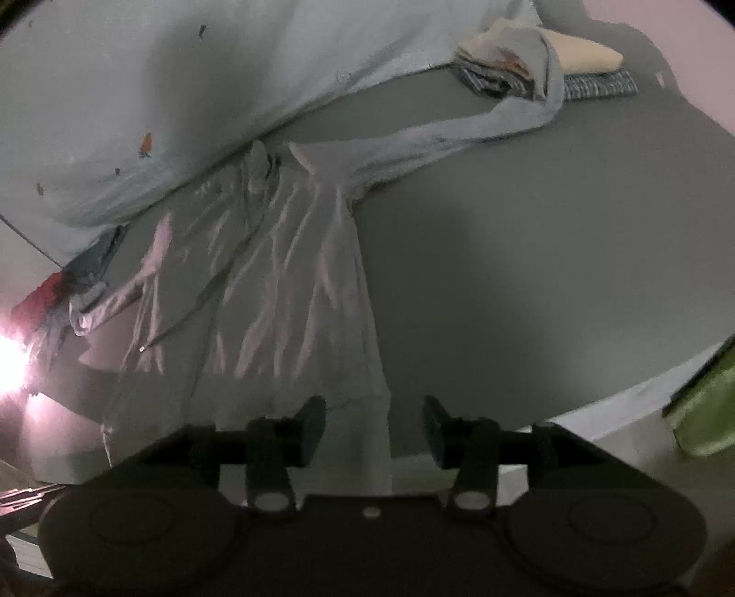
From the viewpoint of this photo, pixel (249, 272) is 0.409 meters away.
In camera coordinates, pixel (300, 68) has a depth of 0.580 meters.
Between the drawstring @ (142, 349) and pixel (525, 189), the one lying at greater depth is the drawstring @ (142, 349).
Pixel (168, 313) lies at roughly 0.438 meters from the camera.
From the camera's viewpoint, the closer of pixel (451, 239) and pixel (376, 121) is pixel (451, 239).
In the real scene, pixel (376, 121) and the drawstring @ (142, 349) are separated by 0.543 meters, point to point.
Pixel (86, 234) appears at a camera distance of 0.767 meters.
Pixel (300, 68) and pixel (168, 313) are 0.568 meters apart.
